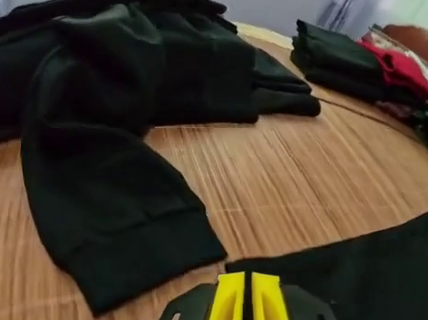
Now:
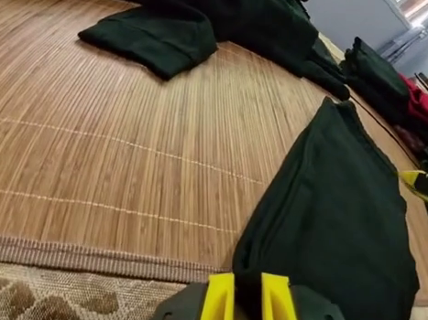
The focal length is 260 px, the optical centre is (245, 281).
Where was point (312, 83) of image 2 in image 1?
[271, 118]
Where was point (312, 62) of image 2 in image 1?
[261, 89]
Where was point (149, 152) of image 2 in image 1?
out of view
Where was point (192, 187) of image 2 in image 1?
out of view
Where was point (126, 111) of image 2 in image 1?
out of view
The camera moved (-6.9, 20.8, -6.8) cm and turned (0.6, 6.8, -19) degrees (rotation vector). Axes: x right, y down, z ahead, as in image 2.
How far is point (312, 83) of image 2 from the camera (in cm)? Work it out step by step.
Same point in image 1: (271, 118)
Lens distortion: too large to triangulate
Depth by eye ~ 52.3 cm
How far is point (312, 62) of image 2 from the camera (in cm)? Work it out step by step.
Same point in image 1: (261, 89)
Lens distortion: too large to triangulate
Depth by eye ~ 50.7 cm
